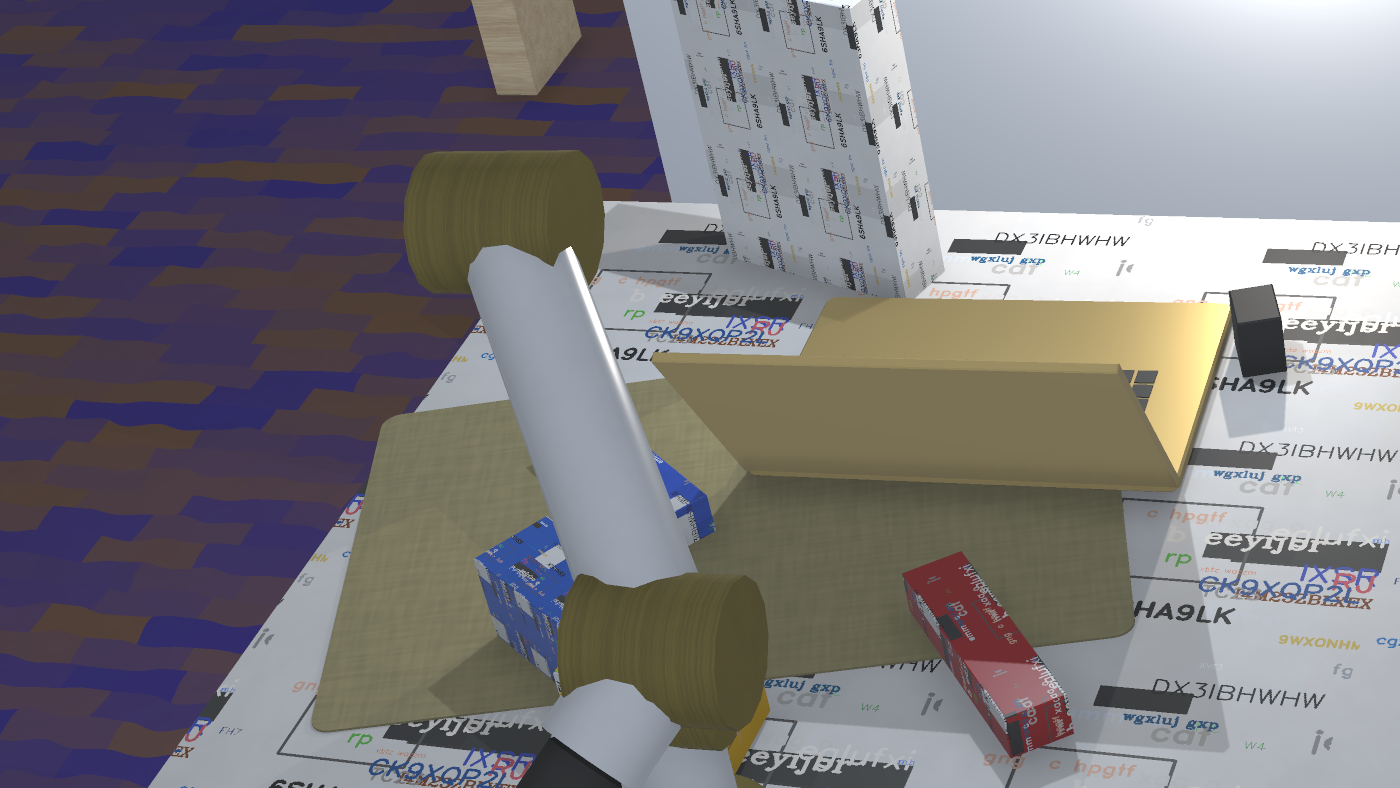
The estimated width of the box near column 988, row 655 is 6 centimetres.
